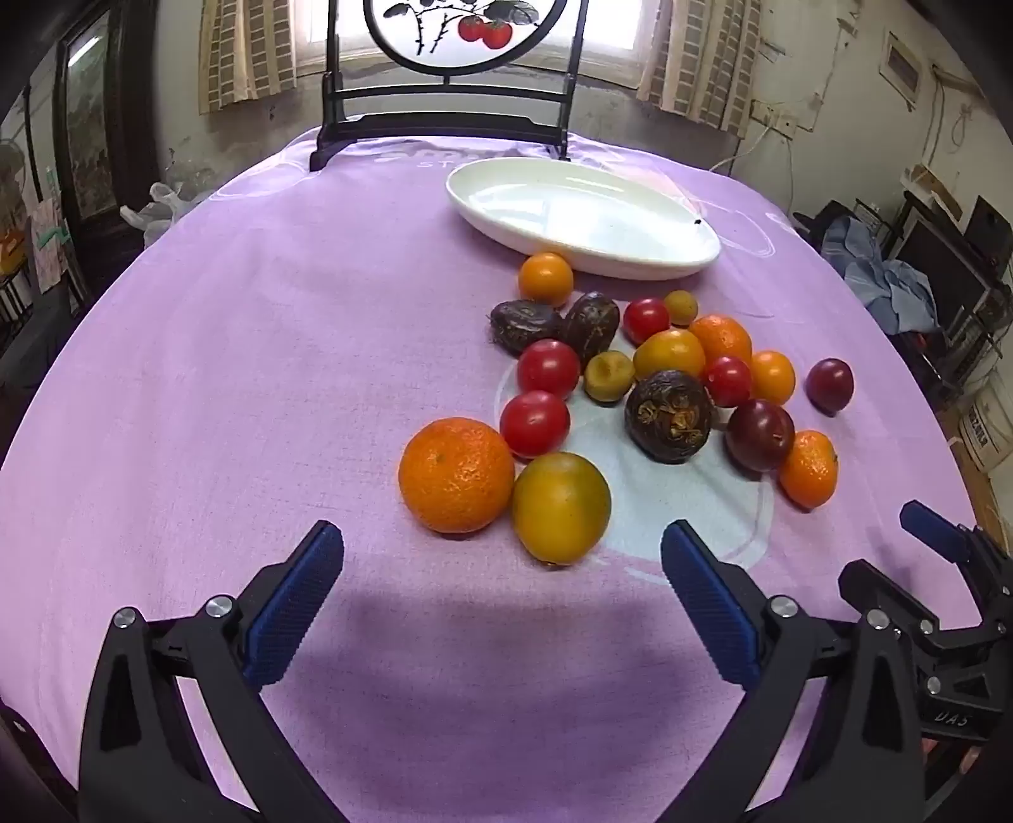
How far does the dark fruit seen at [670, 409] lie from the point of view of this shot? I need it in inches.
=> 6.6 inches
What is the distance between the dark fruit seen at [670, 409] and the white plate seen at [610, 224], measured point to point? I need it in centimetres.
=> 25.0 centimetres
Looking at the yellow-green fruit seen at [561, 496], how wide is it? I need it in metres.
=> 0.036 metres
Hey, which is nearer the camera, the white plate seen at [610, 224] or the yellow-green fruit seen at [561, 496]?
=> the yellow-green fruit
